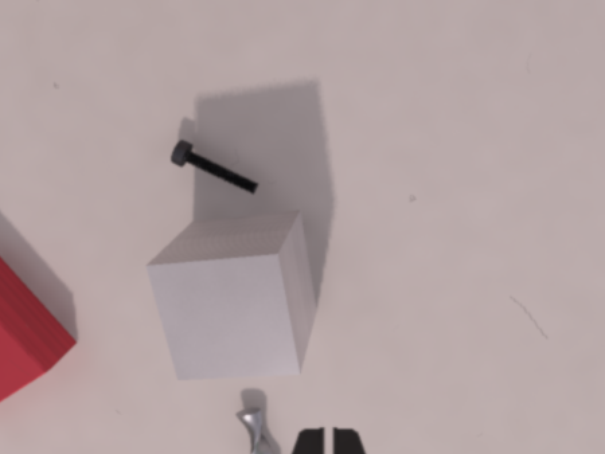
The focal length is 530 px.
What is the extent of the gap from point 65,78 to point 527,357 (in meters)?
0.208

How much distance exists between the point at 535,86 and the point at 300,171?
8.5 centimetres

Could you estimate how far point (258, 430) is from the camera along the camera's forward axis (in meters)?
0.230

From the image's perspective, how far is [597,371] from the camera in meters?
0.207

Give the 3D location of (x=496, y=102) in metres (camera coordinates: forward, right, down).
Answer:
(0.179, 0.066, -0.042)

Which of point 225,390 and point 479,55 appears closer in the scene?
point 479,55

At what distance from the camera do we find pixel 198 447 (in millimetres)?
251

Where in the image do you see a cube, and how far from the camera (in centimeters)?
(235, 297), 17.0 centimeters

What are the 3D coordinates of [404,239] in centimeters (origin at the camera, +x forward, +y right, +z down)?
(20.0, 3.9, 0.5)

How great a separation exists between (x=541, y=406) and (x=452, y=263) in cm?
7.5

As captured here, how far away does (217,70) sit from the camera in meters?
0.190

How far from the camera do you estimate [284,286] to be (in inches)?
6.54

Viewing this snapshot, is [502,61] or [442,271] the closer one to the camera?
[502,61]

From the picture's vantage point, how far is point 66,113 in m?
0.204

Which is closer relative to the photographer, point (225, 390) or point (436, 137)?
point (436, 137)

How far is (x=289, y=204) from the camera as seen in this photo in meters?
0.203

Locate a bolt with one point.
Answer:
(209, 167)

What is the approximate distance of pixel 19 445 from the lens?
268 mm

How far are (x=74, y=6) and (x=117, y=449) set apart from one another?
19.9cm
